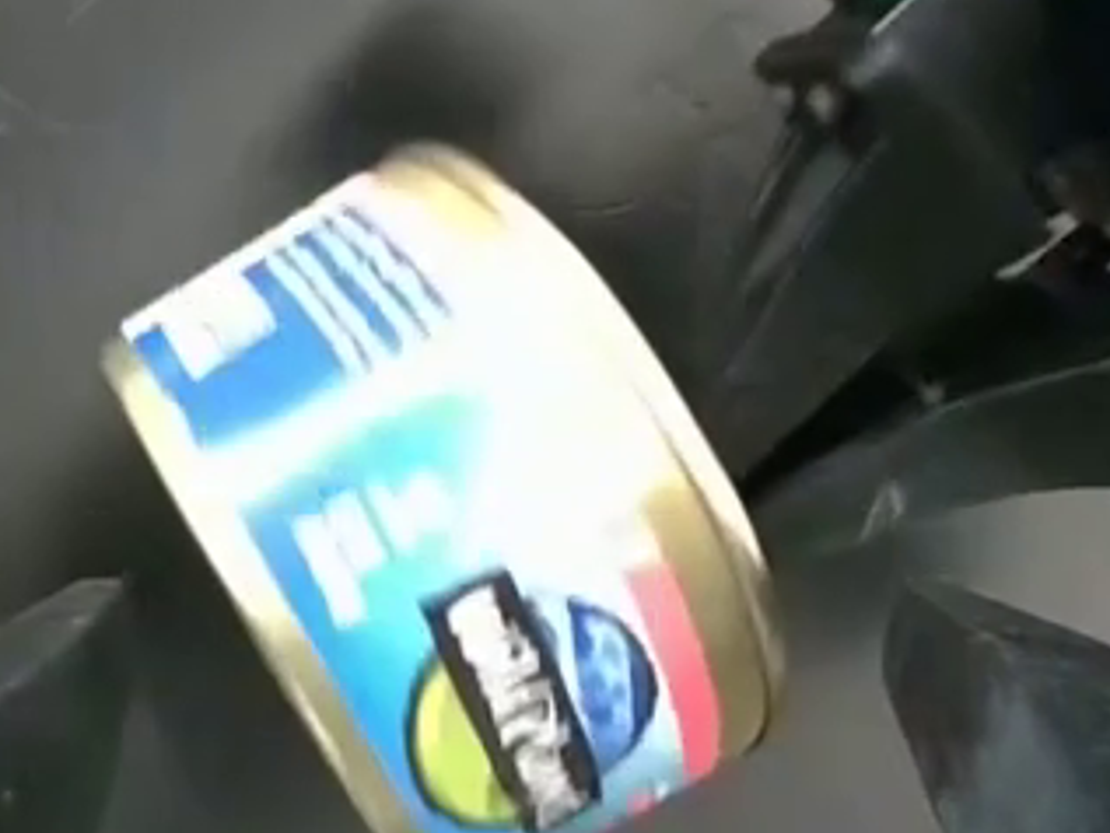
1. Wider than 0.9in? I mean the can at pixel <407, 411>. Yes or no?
Yes
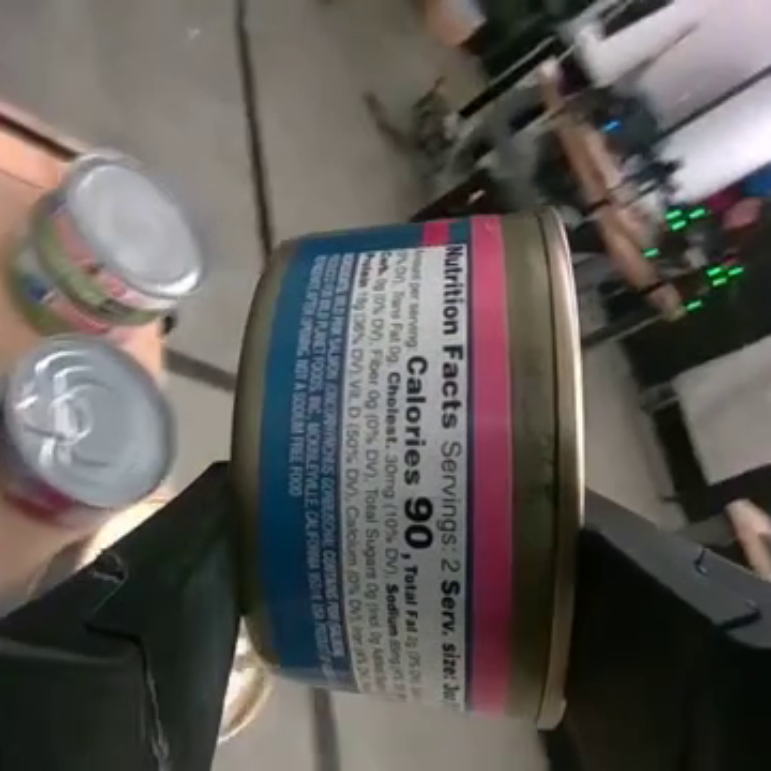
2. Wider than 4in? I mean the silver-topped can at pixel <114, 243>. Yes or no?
No
